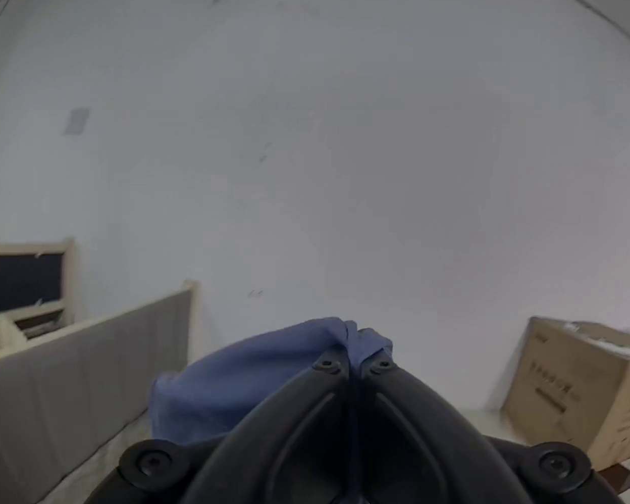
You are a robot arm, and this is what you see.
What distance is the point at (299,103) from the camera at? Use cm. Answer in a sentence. The point at (299,103) is at a depth of 109.6 centimetres.
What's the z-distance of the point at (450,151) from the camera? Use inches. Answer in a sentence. Looking through the camera, the point at (450,151) is about 41.4 inches away.
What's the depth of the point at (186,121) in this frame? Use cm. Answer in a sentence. Measured from the camera, the point at (186,121) is 114.1 centimetres away.
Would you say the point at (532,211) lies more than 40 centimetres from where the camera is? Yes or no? yes
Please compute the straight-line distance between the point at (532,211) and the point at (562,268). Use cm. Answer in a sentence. The direct distance between the point at (532,211) and the point at (562,268) works out to 34.4 centimetres.
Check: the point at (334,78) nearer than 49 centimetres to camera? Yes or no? no
